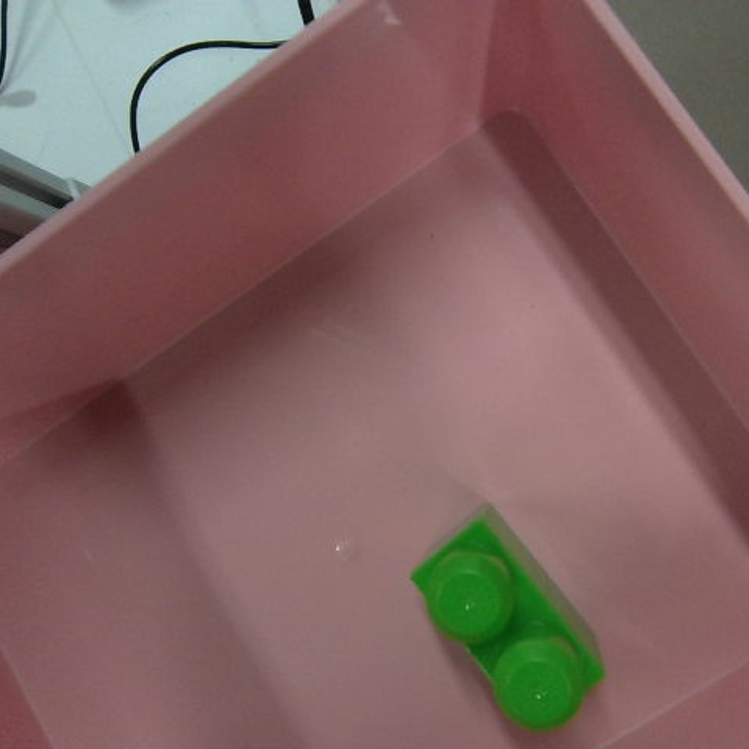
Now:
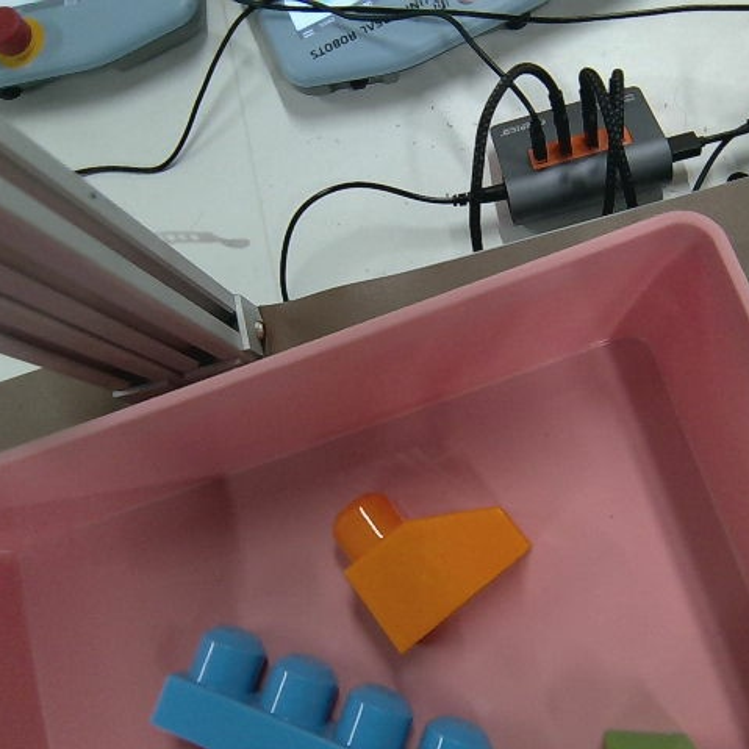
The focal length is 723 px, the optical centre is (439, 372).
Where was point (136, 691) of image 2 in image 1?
[95, 617]
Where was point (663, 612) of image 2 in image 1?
[603, 387]
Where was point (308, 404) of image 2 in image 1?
[161, 261]
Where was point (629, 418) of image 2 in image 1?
[523, 198]
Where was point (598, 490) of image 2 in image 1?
[508, 283]
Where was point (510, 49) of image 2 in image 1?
out of view
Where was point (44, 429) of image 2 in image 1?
out of view
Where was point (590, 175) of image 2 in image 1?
out of view
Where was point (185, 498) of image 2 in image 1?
[86, 412]
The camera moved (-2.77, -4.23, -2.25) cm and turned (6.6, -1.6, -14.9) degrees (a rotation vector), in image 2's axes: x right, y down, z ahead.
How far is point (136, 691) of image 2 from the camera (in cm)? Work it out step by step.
In image 1: (95, 617)
Lens distortion: small
Without the rotation = (95, 617) rotated by (-6.6, 1.6, 14.9) degrees = (43, 610)
Parallax in x = 43 - 136 = -93 px
Pixels from centre = 43 - 439 = -396 px
Depth = (focal length * move right - pixels from centre * move ahead) / parallax = (723 * (-2.77) - (-396) * (-2.25)) / (-93) = (-2002.71 - 891) / (-93) = -2893.71 / (-93) = 31.1 cm
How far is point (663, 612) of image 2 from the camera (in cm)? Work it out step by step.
In image 1: (603, 387)
Lens distortion: small
Without the rotation = (603, 387) rotated by (-6.6, 1.6, 14.9) degrees = (606, 516)
Parallax in y = 516 - 612 = -96 px
Pixels from centre = 516 - 372 = 144 px
Depth = (focal length * move down - pixels from centre * move ahead) / parallax = (723 * (-4.23) - 144 * (-2.25)) / (-96) = (-3058.29 - (-324)) / (-96) = -2734.29 / (-96) = 28.5 cm
